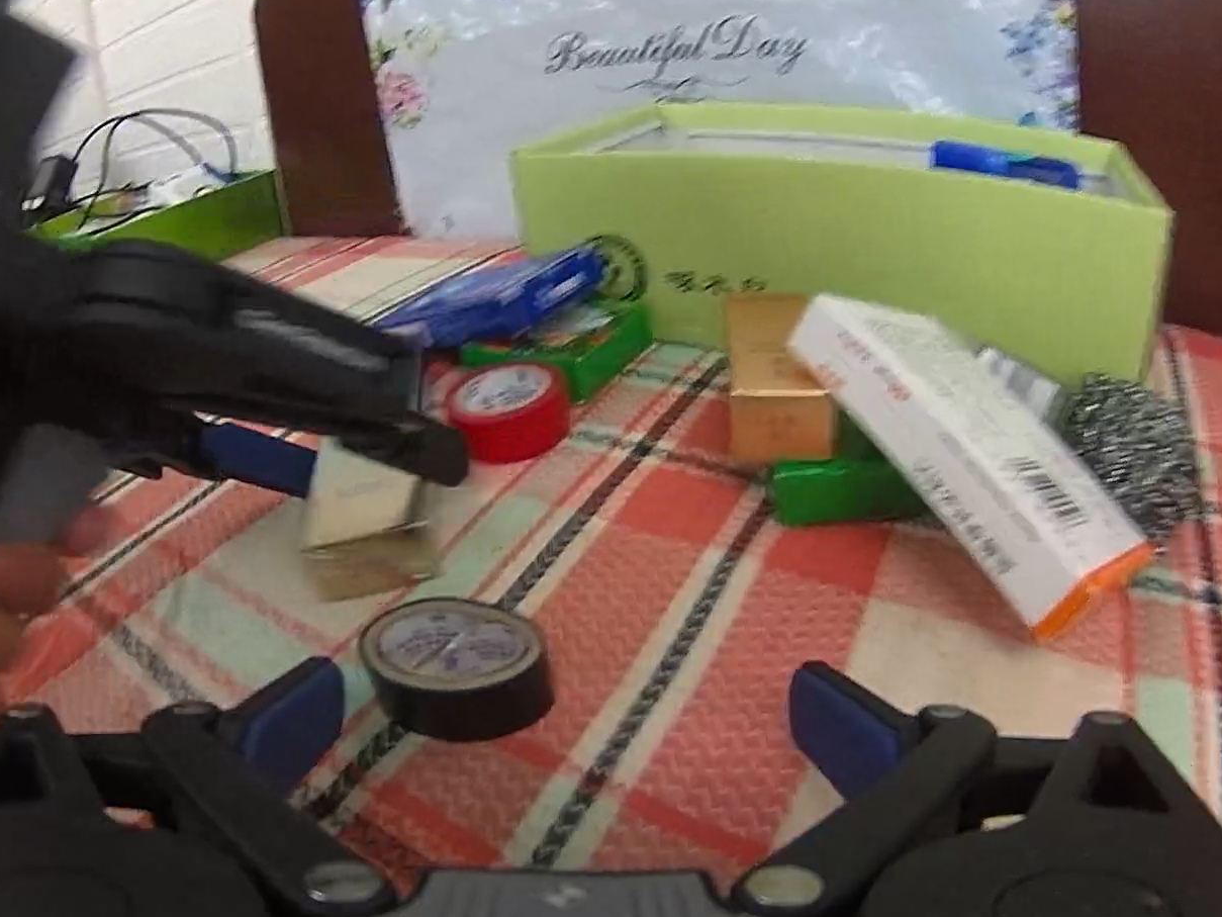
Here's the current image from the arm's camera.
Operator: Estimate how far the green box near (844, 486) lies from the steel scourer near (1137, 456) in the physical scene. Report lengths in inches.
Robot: 3.8 inches.
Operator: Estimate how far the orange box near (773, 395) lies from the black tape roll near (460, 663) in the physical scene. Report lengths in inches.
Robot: 4.5 inches.
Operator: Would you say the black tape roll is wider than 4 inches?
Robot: No.
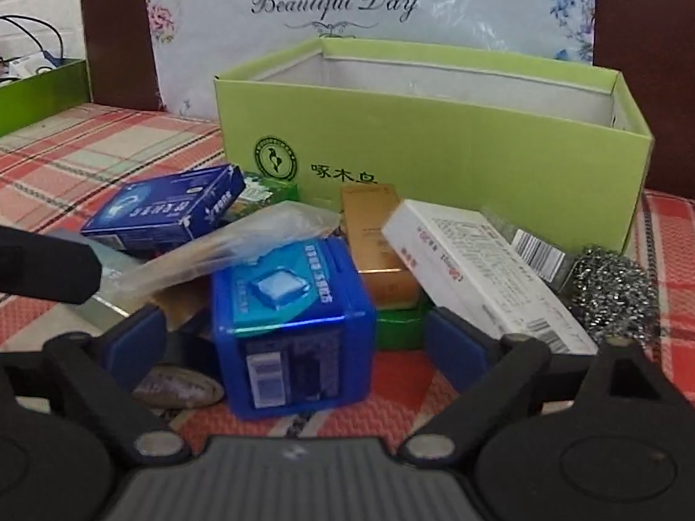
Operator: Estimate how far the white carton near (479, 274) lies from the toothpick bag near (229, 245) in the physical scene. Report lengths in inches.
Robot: 3.9 inches.
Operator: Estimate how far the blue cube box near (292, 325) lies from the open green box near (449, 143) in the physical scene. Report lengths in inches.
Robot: 5.7 inches.
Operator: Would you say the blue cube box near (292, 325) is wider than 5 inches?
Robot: No.
